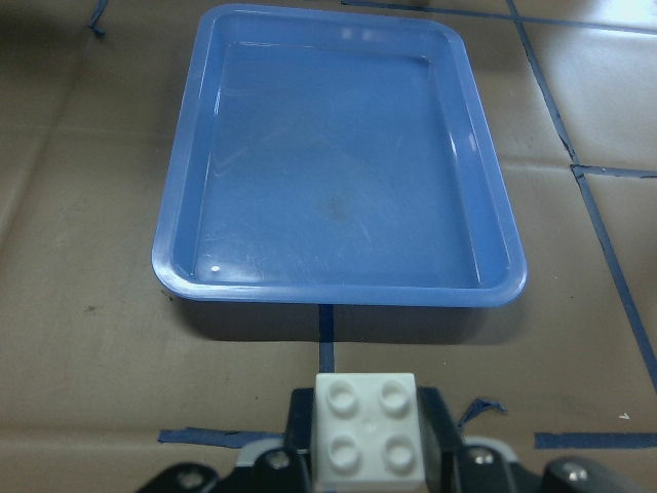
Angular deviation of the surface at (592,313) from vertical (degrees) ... 90
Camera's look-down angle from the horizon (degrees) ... 57
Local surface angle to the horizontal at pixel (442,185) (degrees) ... 1
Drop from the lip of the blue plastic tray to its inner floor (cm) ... 3.2
